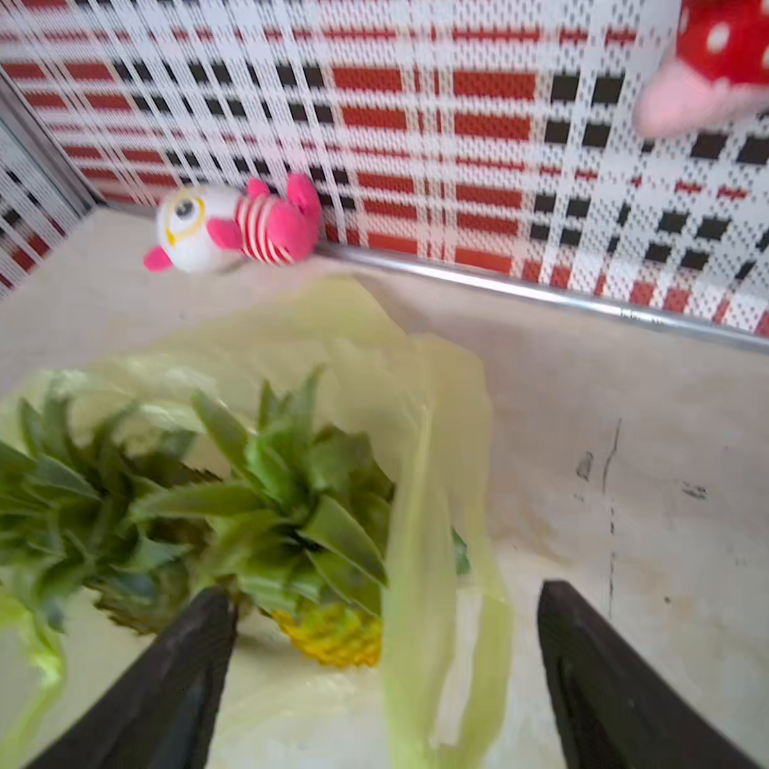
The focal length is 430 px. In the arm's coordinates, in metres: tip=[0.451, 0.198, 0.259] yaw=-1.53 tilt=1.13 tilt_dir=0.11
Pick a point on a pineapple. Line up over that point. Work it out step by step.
Pineapple: pixel (299, 514)
Where the gripper would land: (431, 701)
Offset right in the image ≈ -0.040 m
Offset up in the image ≈ 0.046 m
Image right, in the arm's axes = (cos(yaw), sin(yaw)) = (cos(-1.53), sin(-1.53)) = (0.041, -0.999)
Image up, in the arm's axes = (-sin(yaw), cos(yaw)) = (0.999, 0.041)
Move = offset right × image right + offset up × image up = -0.040 × (0.041, -0.999) + 0.046 × (0.999, 0.041) = (0.044, 0.042) m
Target = tip + move = (0.451, 0.198) + (0.044, 0.042) = (0.495, 0.240) m
Length of the move = √(0.044² + 0.042²) = 0.061 m
Lined up before the move (within 0.02 m)? 0.061 ≥ 0.02, so no
